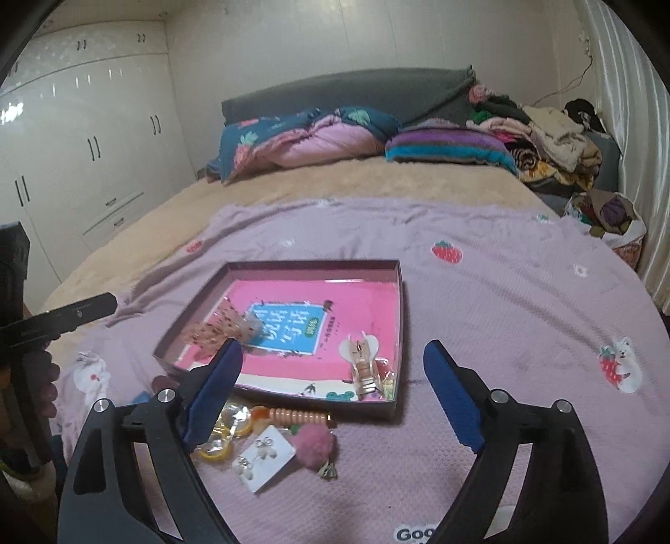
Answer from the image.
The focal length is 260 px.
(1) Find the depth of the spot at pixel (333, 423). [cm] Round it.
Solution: About 22 cm.
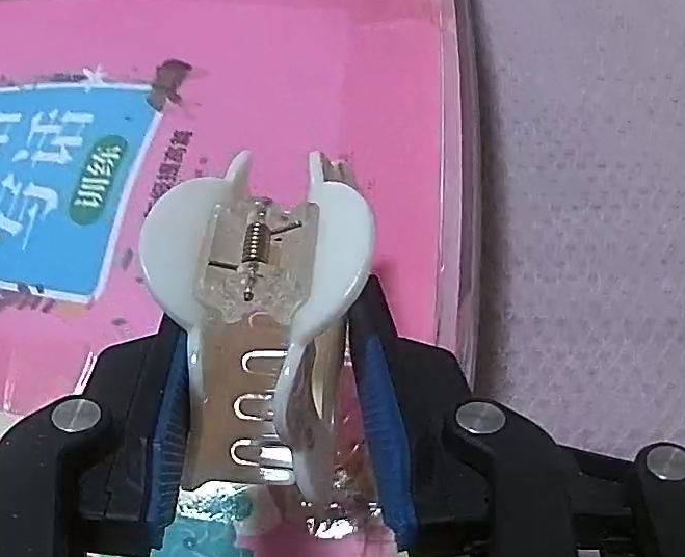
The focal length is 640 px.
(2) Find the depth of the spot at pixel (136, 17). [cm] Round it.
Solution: About 23 cm.
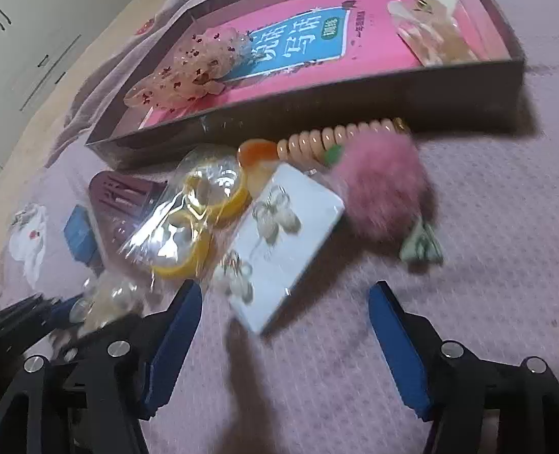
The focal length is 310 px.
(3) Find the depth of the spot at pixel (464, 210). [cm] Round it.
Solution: About 11 cm.
